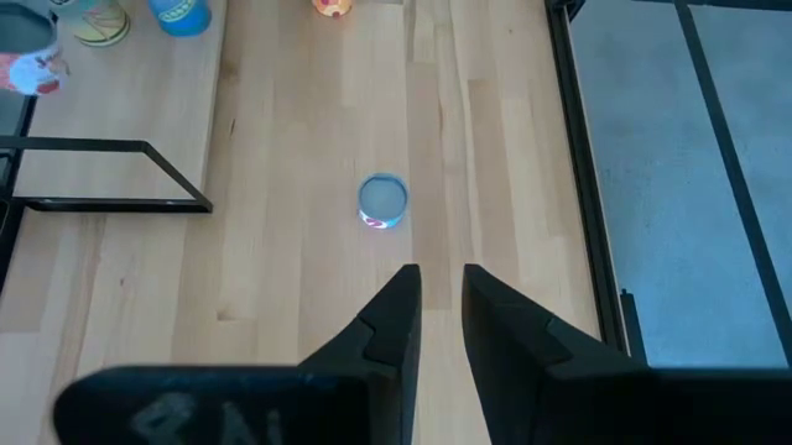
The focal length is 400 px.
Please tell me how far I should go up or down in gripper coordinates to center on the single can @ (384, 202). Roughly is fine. Down by 10 centimeters.
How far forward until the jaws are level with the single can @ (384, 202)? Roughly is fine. 39 centimeters.
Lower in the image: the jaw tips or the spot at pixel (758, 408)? The spot at pixel (758, 408).
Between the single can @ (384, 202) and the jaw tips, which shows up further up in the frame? The single can @ (384, 202).
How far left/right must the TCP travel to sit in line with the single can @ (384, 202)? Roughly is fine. Left by 3 centimeters.
